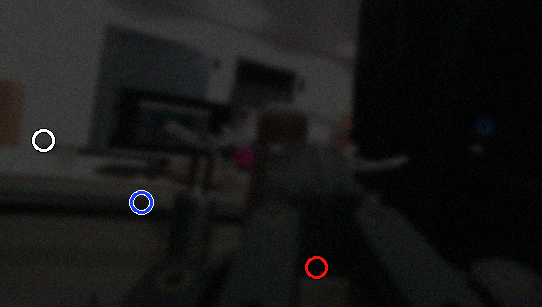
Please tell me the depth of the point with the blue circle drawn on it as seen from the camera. about 1.27m
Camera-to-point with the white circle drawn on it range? about 3.66m
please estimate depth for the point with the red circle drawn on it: about 0.08m
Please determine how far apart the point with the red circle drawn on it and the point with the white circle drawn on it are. about 4.44m
